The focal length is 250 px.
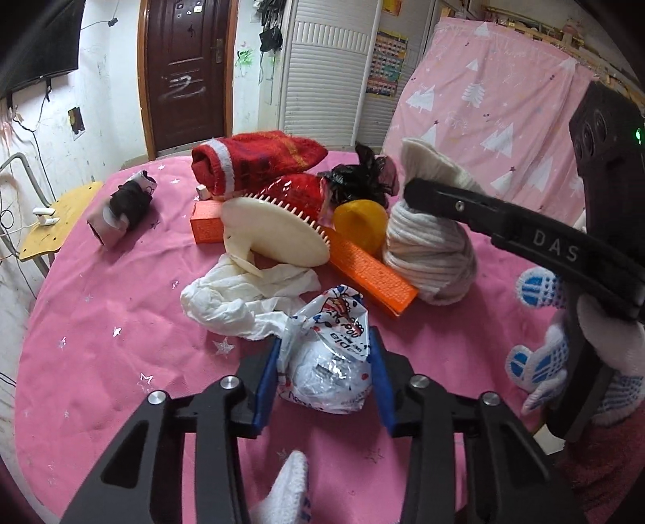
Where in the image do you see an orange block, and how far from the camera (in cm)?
(371, 274), 15.3 cm

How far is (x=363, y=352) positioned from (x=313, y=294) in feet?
0.20

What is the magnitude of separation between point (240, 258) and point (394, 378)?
107 millimetres

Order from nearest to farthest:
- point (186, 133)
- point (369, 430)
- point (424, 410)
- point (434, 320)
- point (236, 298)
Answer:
point (424, 410) → point (369, 430) → point (236, 298) → point (434, 320) → point (186, 133)

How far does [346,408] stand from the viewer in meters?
0.10

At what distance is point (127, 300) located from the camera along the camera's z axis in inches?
5.16

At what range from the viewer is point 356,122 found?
1.97 metres

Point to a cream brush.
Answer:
(274, 234)

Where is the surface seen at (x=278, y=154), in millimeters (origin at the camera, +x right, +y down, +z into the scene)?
(-28, -74, 139)

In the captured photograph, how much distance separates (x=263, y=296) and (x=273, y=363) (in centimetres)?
5.2

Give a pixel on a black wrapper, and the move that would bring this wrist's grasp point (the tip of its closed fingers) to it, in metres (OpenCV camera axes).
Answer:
(359, 181), offset (0.030, -0.113, 0.066)

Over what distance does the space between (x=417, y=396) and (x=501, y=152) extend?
147.8 cm

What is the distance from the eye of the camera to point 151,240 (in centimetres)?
17.1

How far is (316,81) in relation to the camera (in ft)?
4.97

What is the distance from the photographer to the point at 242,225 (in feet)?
0.46

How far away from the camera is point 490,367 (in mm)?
137

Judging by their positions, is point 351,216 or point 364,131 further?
point 364,131

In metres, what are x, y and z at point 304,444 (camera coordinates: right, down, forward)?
(-0.010, 0.081, 0.098)

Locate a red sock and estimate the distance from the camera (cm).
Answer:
[258, 161], 12.9 cm

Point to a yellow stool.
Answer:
(53, 230)

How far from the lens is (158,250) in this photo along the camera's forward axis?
164mm

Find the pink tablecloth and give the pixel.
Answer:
(101, 331)

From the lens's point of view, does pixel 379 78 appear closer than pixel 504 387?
No
